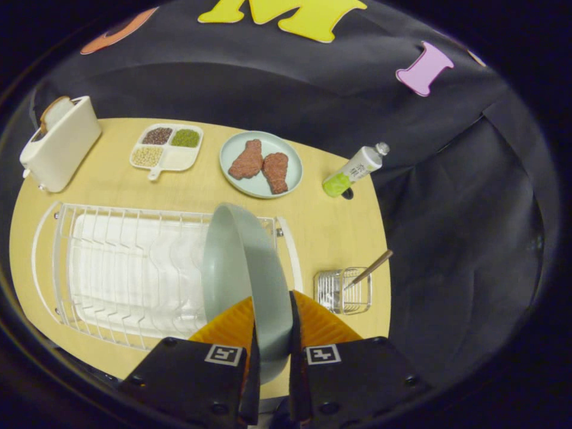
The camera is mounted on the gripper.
So how far away from us is the green-and-white bottle in this picture? I need it in cm. A rough figure will do. Digits only.
Answer:
41
How far is the wooden table at (331, 232) from the point at (131, 200)? I need it in cm. A rough figure will do. Digits only.
Answer:
47
